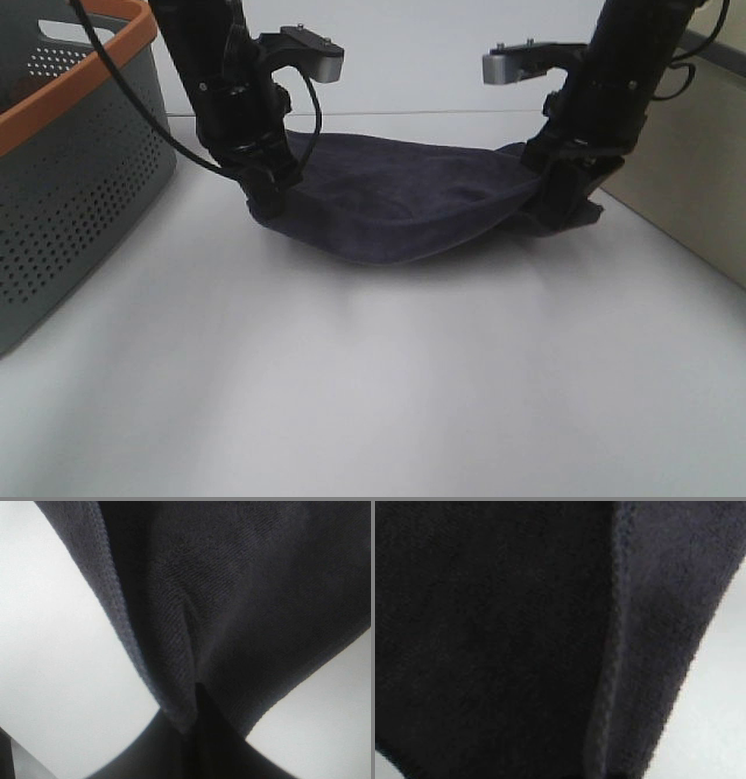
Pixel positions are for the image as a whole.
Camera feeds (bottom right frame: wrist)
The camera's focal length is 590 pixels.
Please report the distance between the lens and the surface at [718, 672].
Around 21.5 centimeters
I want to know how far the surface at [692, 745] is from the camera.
Around 22.0 centimeters
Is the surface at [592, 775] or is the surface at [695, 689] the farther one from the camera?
The surface at [695, 689]
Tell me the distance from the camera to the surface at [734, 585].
Around 20.8 centimeters
